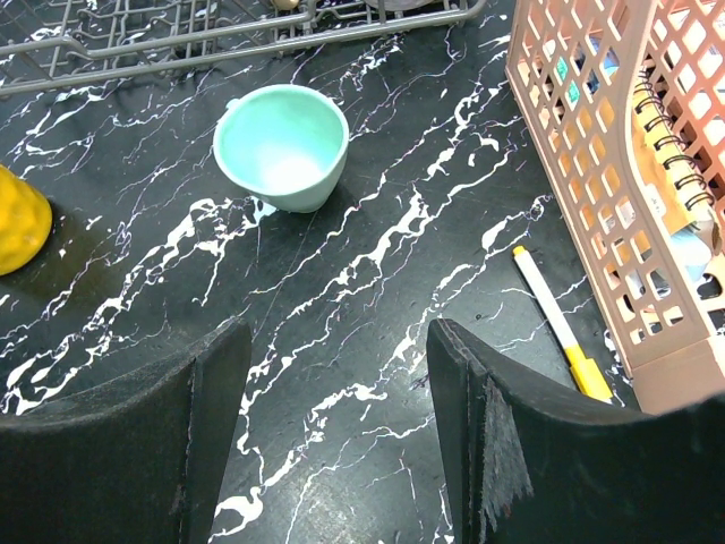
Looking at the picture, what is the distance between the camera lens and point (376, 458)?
0.271 metres

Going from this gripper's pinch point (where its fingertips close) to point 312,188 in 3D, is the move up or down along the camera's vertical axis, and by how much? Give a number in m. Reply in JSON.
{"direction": "up", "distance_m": 0.072}

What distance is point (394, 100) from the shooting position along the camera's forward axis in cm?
36.7

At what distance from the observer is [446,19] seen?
1.028ft

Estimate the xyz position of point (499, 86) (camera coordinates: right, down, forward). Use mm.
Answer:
(109, -152, 357)

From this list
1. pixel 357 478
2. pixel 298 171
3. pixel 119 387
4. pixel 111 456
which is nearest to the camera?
pixel 111 456

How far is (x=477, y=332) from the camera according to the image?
28.9cm

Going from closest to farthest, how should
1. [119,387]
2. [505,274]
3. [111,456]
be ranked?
[111,456] < [119,387] < [505,274]

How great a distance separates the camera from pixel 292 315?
1.026 feet

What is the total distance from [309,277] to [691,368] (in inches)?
8.95

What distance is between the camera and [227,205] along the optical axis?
0.355 meters

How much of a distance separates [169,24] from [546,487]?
0.514m

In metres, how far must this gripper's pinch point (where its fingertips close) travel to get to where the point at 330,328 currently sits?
0.158

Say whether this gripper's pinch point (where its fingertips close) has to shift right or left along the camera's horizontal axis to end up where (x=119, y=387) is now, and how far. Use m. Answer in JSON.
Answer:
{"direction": "left", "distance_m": 0.039}

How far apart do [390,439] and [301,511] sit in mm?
68

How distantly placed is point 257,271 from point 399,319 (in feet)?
0.364

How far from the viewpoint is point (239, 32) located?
0.314 meters

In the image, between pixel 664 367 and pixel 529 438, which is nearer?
pixel 529 438

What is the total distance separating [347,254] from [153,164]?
197 millimetres

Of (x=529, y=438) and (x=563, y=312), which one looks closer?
(x=529, y=438)

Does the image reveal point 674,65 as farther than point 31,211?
No

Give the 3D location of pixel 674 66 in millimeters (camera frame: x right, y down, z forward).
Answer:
(201, -136, 285)

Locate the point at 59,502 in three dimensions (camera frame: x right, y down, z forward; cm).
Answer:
(-3.8, 2.9, 5.6)

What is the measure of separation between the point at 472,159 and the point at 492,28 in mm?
135

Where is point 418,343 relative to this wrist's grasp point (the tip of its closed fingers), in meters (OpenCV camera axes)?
(0.044, 0.028, 0.143)

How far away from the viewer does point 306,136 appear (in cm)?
33.3

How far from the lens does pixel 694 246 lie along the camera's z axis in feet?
0.754
